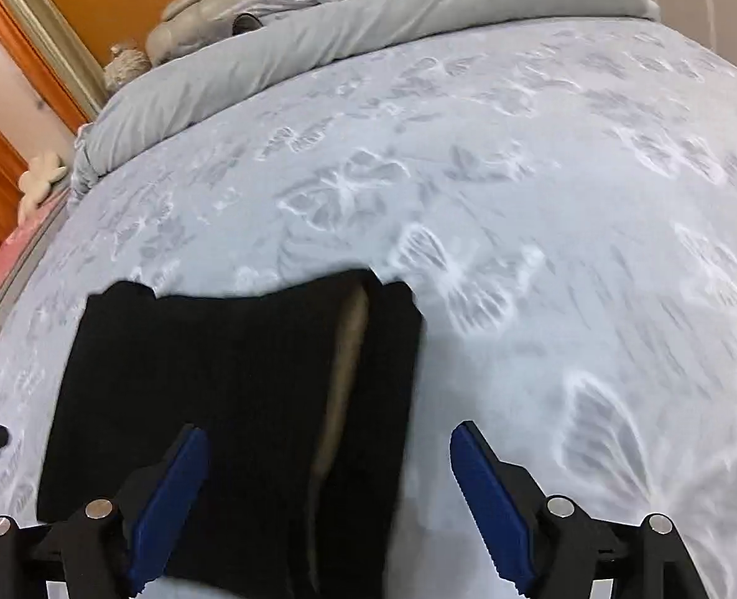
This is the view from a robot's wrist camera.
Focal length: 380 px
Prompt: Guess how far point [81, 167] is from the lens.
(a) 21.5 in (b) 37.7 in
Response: b

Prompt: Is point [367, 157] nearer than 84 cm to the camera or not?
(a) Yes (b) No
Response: a

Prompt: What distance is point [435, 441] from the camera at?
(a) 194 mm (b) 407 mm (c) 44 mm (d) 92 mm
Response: a

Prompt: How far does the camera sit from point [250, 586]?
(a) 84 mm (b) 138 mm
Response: b

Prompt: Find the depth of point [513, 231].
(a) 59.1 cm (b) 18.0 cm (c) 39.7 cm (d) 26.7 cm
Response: d

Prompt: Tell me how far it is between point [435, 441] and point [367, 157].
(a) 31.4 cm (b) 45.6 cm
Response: a

